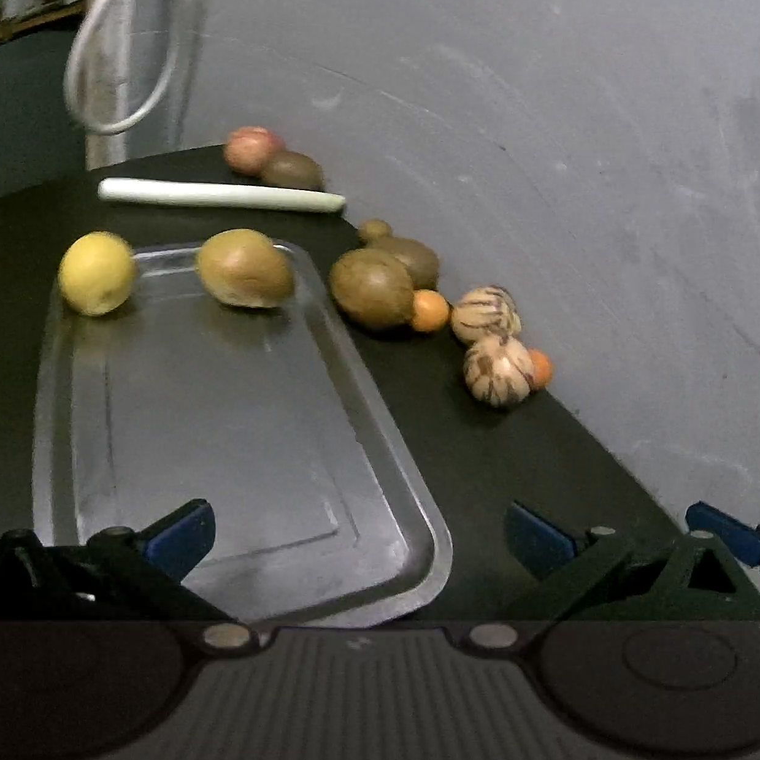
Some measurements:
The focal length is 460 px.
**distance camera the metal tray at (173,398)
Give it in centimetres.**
Approx. 26.9 centimetres

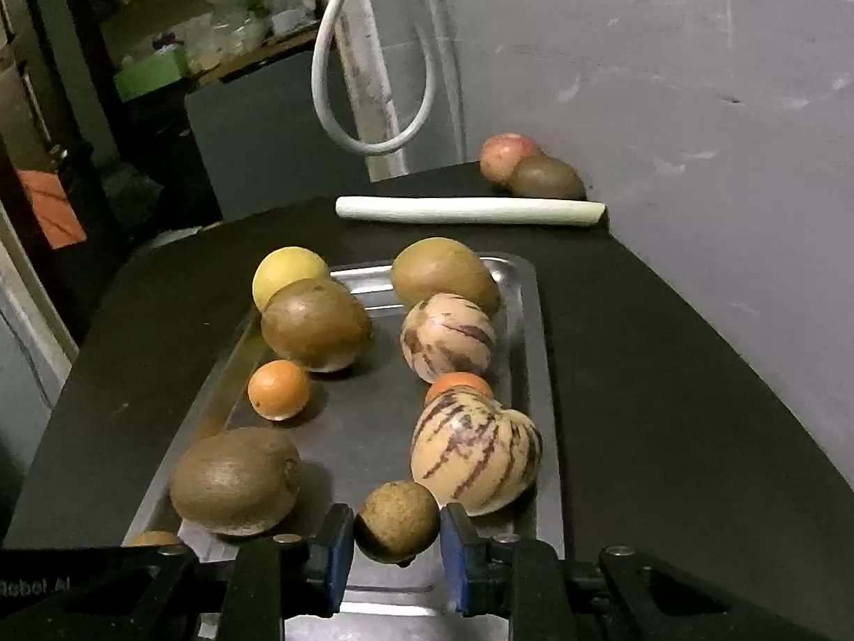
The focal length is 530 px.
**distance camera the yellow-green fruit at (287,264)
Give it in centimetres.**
Approx. 34.7 centimetres

